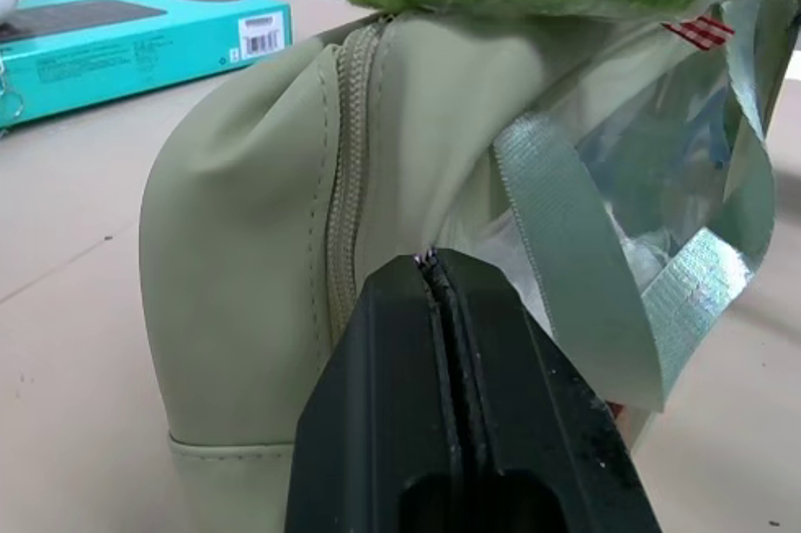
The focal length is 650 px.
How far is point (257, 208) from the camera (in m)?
0.126
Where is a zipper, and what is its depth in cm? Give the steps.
Pixel: (360, 44)
Edges: (330, 325), (365, 26)
Apparent size = √((365 - 330)² + (325 - 26)²) = 301 px
True size ≈ 6.1 cm
Depth = focal length · true size / apparent size = 650 · 6.1 / 301 = 13.2 cm
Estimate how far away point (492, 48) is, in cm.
12.4
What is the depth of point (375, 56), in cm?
12.4
